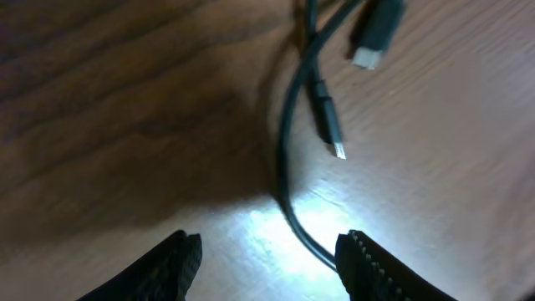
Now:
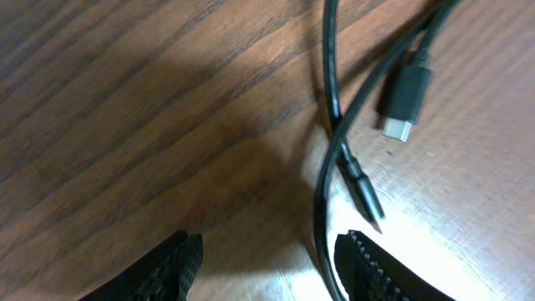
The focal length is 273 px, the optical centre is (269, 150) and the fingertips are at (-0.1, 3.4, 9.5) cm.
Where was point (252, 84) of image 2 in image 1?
out of view
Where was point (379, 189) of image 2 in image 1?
[340, 116]
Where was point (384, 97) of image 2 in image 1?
[358, 28]
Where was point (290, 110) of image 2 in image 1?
[267, 23]
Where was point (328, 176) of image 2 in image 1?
[295, 96]
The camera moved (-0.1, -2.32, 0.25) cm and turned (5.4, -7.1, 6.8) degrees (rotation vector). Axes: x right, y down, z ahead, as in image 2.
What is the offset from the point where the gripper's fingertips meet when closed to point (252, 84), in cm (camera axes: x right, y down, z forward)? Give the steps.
In image 1: out of view, so can't triangulate
Depth ≈ 10.1 cm
Right of the camera = (x - centre x) · depth / focal length = (252 - 269) · 10.1 / 273 = -0.6 cm
Down from the camera = (y - centre y) · depth / focal length = (84 - 150) · 10.1 / 273 = -2.4 cm
From the fingertips = (right, down, depth) - fingertips = (-0.6, -2.4, 10.1) - (-0.1, 3.4, 9.5) = (-0.5, -5.8, 0.6) cm
Between the fingers? no
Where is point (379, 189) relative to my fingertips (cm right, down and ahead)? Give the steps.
In image 1: (340, 116)
Lens distortion: small
With the camera's turn undone = (340, 116) rotated by (-5.4, 7.1, -6.8) degrees = (373, 131)
Disparity in y = 131 - 189 = -58 px
Pixels from centre = 131 - 150 = -19 px
Depth = (focal length · move down - pixels from centre · move ahead) / disparity = (273 · (-2.32) - (-19) · 0.25) / (-58) = (-633.36 - (-4.75)) / (-58) = -628.61 / (-58) = 10.8 cm
Right of the camera = (x - centre x) · depth / focal length = (379 - 269) · 10.8 / 273 = 4.4 cm
Down from the camera = (y - centre y) · depth / focal length = (189 - 150) · 10.8 / 273 = 1.5 cm
From the fingertips = (right, down, depth) - fingertips = (4.4, 1.5, 10.8) - (-0.1, 3.4, 9.5) = (4.5, -1.9, 1.3) cm
Between the fingers? no
